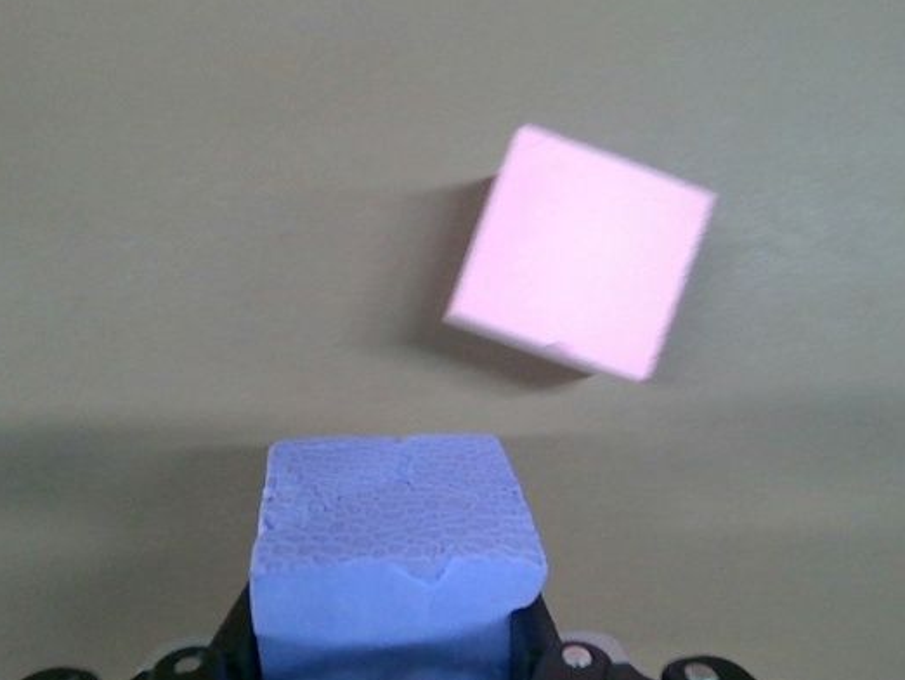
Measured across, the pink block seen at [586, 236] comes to 6.3 cm.
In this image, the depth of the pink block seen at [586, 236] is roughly 19.8 cm.
